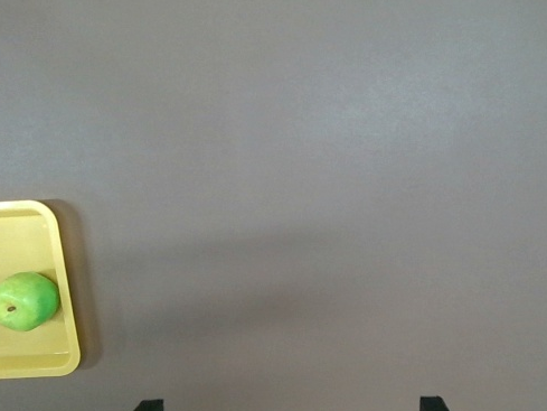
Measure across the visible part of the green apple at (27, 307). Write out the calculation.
Actual size ≈ 7.6 cm
Edge pixels: (8, 278), (39, 325)
Size in the image = √((39 − 8)² + (325 − 278)²) = 56 px
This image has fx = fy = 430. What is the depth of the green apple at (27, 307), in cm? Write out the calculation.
Distance = focal length × actual size / size in the image = 430 × 7.6 / 56 = 58.4 cm
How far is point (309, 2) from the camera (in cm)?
56.6
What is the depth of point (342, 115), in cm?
59.2
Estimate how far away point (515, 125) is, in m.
0.588
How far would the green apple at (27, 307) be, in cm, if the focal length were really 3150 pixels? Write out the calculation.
Distance = focal length × actual size / size in the image = 3150 × 7.6 / 56 = 427.5 cm
